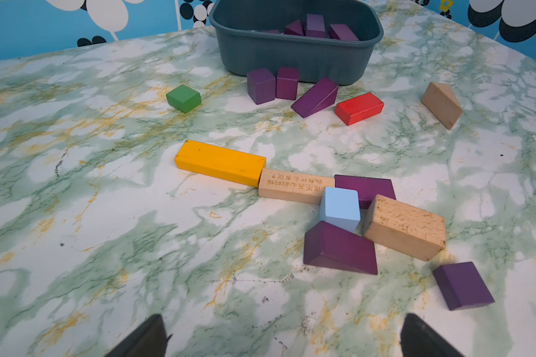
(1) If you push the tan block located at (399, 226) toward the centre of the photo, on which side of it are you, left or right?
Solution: Right.
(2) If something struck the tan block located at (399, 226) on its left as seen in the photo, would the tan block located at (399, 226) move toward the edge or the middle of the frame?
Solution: The edge.
